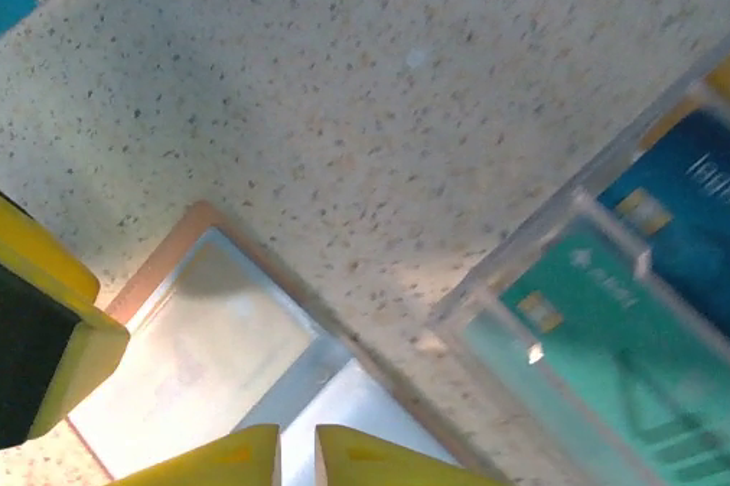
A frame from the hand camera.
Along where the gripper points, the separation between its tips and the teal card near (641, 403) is 4.3cm.
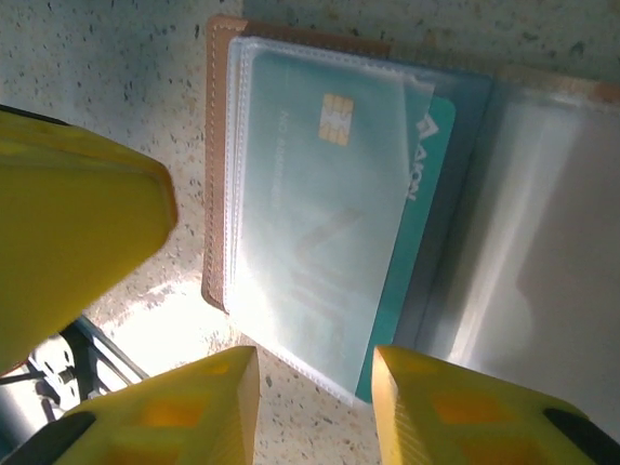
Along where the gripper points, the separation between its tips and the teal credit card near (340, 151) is 2.7cm.
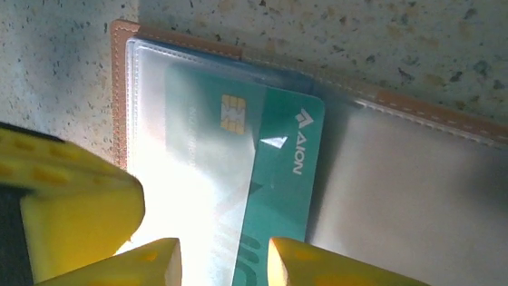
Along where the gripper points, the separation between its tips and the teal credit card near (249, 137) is 2.3cm.
